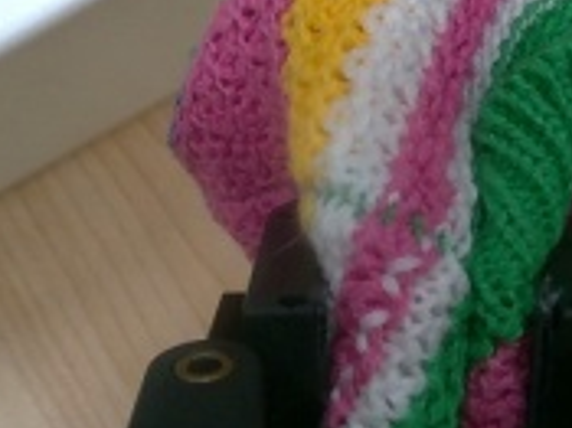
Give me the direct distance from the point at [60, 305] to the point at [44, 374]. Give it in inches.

roughly 0.9 inches

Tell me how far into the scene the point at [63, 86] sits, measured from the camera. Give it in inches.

roughly 7.8 inches

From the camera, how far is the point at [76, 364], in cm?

roughly 22.9 centimetres

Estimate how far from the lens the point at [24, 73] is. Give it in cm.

roughly 17.8 centimetres

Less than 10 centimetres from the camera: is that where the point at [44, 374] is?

no

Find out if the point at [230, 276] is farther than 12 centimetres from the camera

yes

